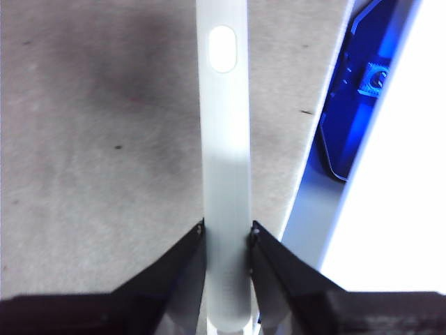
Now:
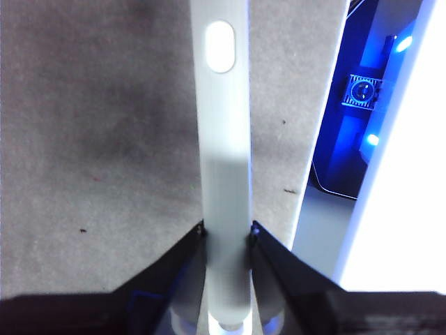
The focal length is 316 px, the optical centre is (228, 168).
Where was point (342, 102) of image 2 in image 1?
[359, 91]
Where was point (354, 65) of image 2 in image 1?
[372, 54]
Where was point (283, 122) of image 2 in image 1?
[302, 47]
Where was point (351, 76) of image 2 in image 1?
[369, 64]
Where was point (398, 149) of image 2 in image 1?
[405, 72]
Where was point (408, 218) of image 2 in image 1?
[411, 138]
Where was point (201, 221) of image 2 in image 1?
on the gripper
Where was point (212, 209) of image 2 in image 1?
moved
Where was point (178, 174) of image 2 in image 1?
hidden
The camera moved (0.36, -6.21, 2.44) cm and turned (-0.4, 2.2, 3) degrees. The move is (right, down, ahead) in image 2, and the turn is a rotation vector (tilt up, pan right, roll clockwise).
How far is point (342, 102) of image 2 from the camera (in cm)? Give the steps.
In image 1: (359, 91)
Lens distortion: small
Corrected for the turn = (359, 91) rotated by (0.4, -2.2, -3) degrees = (341, 83)
Parallax in y = 83 - 102 = -19 px
Pixels from centre = 83 - 168 = -85 px
Depth = (focal length * move down - pixels from centre * move ahead) / parallax = (316 * (-6.21) - (-85) * 2.44) / (-19) = (-1962.36 - (-207.4)) / (-19) = -1754.96 / (-19) = 92.4 cm
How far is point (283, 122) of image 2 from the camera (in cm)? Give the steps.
In image 1: (302, 47)
Lens distortion: small
Corrected for the turn = (302, 47) rotated by (0.4, -2.2, -3) degrees = (283, 42)
Parallax in y = 42 - 122 = -80 px
Pixels from centre = 42 - 168 = -126 px
Depth = (focal length * move down - pixels from centre * move ahead) / parallax = (316 * (-6.21) - (-126) * 2.44) / (-80) = (-1962.36 - (-307.44)) / (-80) = -1654.92 / (-80) = 20.7 cm
